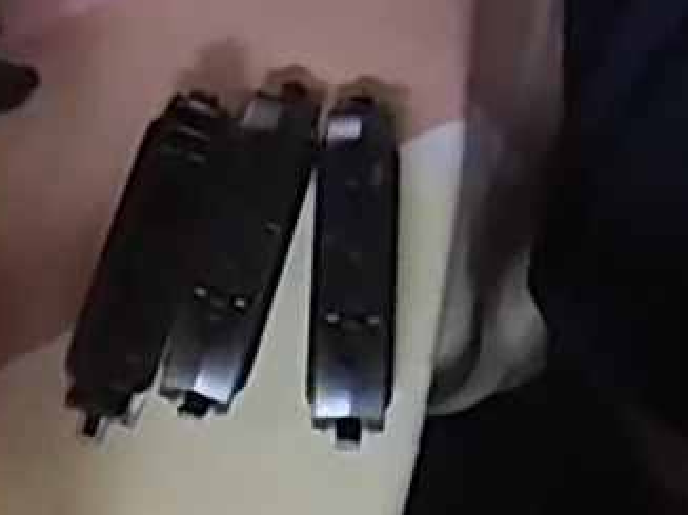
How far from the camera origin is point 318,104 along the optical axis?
13.72 inches

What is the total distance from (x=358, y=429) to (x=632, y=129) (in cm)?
28.0

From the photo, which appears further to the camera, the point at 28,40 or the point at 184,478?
the point at 28,40

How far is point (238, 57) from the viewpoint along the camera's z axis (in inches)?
13.88

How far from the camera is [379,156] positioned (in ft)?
1.110

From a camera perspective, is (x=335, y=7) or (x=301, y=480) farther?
(x=335, y=7)

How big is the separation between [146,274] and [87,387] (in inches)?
1.09

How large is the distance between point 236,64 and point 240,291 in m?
0.062

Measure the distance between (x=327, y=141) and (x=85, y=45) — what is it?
63 millimetres

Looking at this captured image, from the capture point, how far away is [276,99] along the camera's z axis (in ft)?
1.134

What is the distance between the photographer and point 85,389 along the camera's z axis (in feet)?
1.025

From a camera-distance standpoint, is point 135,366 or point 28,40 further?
point 28,40

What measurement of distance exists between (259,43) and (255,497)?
109 millimetres

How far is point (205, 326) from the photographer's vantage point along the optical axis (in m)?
0.320

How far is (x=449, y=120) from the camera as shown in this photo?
1.161ft

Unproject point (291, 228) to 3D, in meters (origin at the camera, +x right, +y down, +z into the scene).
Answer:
(-0.012, -0.007, 0.330)

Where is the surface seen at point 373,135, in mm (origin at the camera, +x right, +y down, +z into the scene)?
(7, -28, 341)

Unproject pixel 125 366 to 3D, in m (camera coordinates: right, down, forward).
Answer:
(-0.047, 0.023, 0.315)

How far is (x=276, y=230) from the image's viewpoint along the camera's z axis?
326 mm

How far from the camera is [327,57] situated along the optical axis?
0.353 metres
